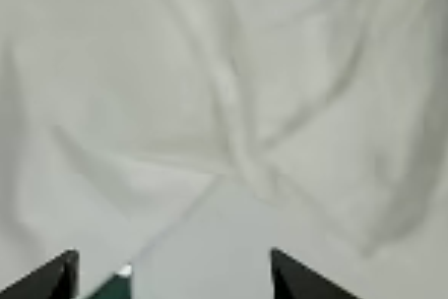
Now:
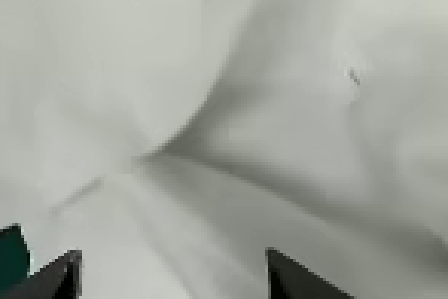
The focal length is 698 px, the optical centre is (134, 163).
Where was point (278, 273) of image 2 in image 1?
on the gripper
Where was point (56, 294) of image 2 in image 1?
on the gripper
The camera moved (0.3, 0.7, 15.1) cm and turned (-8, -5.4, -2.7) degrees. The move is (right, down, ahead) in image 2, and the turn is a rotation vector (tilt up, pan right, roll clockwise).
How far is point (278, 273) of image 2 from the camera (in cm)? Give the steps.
Same point in image 1: it moves with the camera, so can't triangulate
Depth ~ 15.0 cm
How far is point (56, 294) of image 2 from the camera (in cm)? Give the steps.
Same point in image 1: it moves with the camera, so can't triangulate
Depth ~ 14.3 cm
